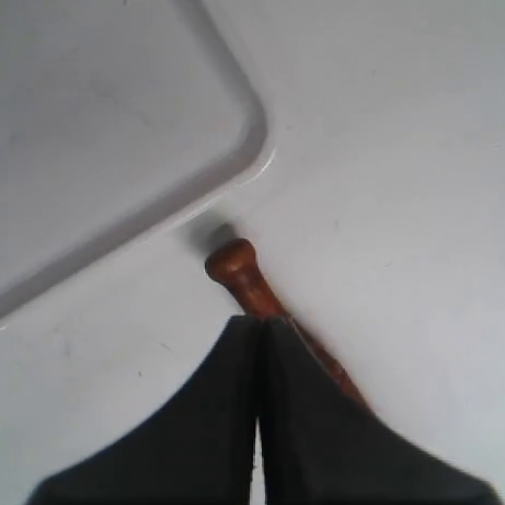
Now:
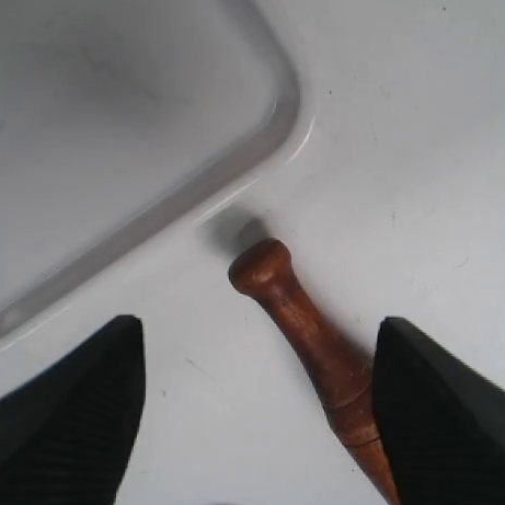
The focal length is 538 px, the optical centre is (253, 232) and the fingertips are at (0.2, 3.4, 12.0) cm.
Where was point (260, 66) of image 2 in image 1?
[234, 103]
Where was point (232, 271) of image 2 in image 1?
[208, 262]
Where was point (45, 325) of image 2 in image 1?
[37, 310]
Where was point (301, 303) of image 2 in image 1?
[264, 291]
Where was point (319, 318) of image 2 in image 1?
[277, 303]
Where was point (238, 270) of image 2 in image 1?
[212, 261]
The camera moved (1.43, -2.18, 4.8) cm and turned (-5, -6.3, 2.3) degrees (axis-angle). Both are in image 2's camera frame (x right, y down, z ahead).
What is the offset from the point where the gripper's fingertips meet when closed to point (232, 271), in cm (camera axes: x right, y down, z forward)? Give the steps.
In image 1: (208, 262)
Lens distortion: small
Corrected for the turn = (208, 262) rotated by (5, 6.3, -2.3) degrees = (268, 216)
Shift in y = 216 - 271 = -55 px
Pixels from centre = 216 - 232 = -16 px
Depth = (focal length * move down - pixels from centre * move ahead) / shift = (538 * (-2.18) - (-16) * 4.8) / (-55) = (-1172.84 - (-76.8)) / (-55) = -1096.04 / (-55) = 19.9 cm
Right of the camera = (x - centre x) * depth / focal length = (232 - 253) * 19.9 / 538 = -0.8 cm
Down from the camera = (y - centre y) * depth / focal length = (271 - 232) * 19.9 / 538 = 1.4 cm
From the fingertips = (right, down, depth) - fingertips = (-0.8, 1.4, 19.9) - (0.2, 3.4, 12.0) = (-1.0, -2.0, 7.9) cm
Between the fingers? no
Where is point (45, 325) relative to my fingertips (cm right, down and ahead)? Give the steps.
In image 1: (37, 310)
Lens distortion: small
Corrected for the turn = (37, 310) rotated by (5, 6.3, -2.3) degrees = (107, 268)
Shift in x = 107 - 45 = 62 px
Pixels from centre = 107 - 253 = -146 px
Depth = (focal length * move right - pixels from centre * move ahead) / shift = (538 * 1.43 - (-146) * 4.8) / 62 = (769.34 - (-700.8)) / 62 = 1470.14 / 62 = 23.7 cm
Right of the camera = (x - centre x) * depth / focal length = (45 - 253) * 23.7 / 538 = -9.2 cm
Down from the camera = (y - centre y) * depth / focal length = (325 - 232) * 23.7 / 538 = 4.1 cm
From the fingertips = (right, down, depth) - fingertips = (-9.2, 4.1, 23.7) - (0.2, 3.4, 12.0) = (-9.4, 0.7, 11.7) cm
Between the fingers? no
